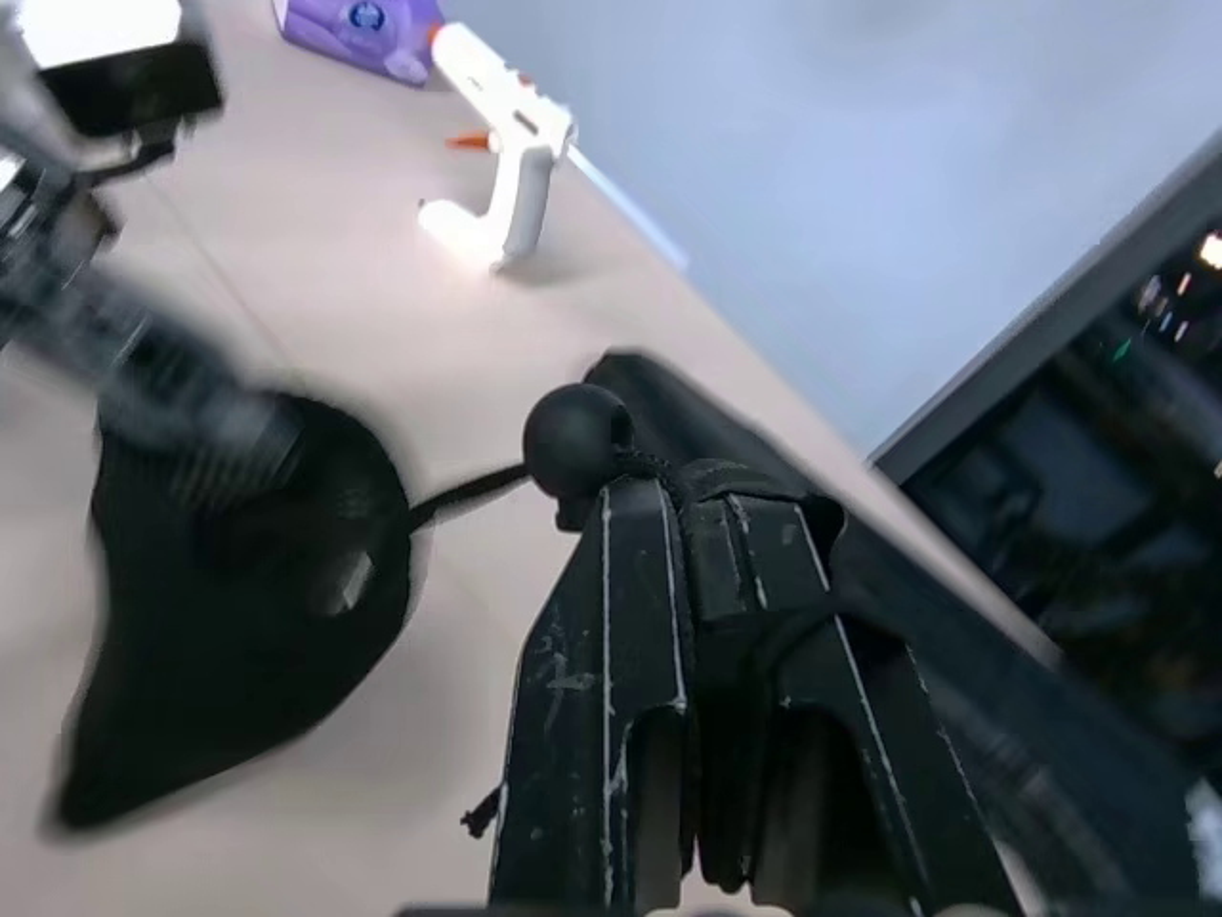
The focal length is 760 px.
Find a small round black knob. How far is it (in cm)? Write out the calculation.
Position in the image: (579, 425)
Opposite edges: (524, 442), (631, 442)
Size in the image = 631 - 524 = 107 px
Real size ≈ 1.5 cm
Depth = focal length * real size / size in the image = 760 * 1.5 / 107 = 10.7 cm
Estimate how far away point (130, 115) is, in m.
0.185
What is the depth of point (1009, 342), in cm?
77.2
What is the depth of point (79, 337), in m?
0.191
